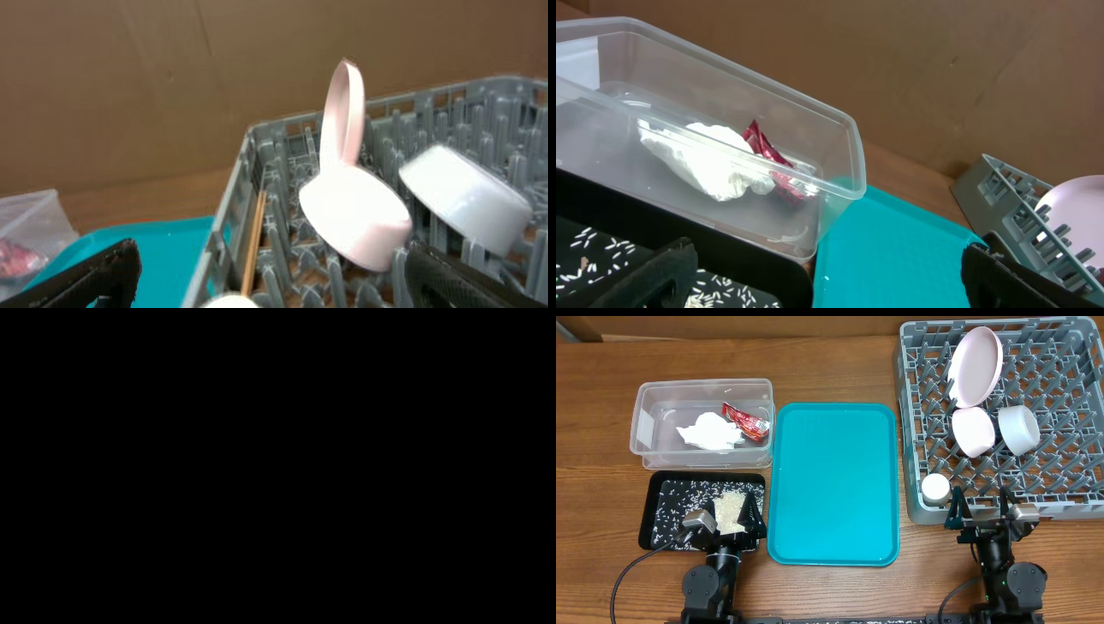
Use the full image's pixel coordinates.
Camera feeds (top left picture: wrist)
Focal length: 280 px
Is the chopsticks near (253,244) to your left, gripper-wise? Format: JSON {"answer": true}
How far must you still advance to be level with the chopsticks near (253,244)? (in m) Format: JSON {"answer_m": 0.205}
